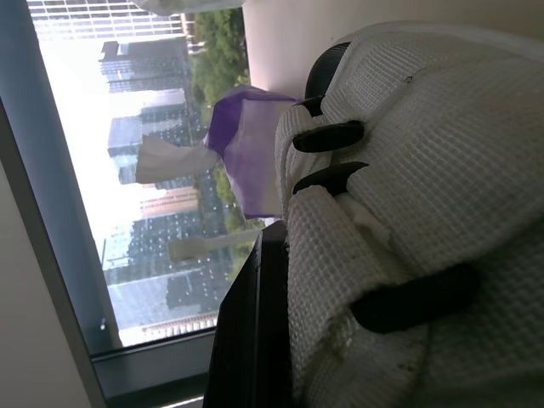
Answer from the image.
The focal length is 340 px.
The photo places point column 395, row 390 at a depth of 5.8 centimeters.
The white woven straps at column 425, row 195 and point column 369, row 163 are 1.7 centimeters apart.
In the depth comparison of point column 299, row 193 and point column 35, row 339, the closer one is point column 299, row 193.
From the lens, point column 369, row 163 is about 7.6 centimeters away.
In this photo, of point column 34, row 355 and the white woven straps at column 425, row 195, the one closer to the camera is the white woven straps at column 425, row 195.
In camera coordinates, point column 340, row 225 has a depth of 6.3 centimeters.
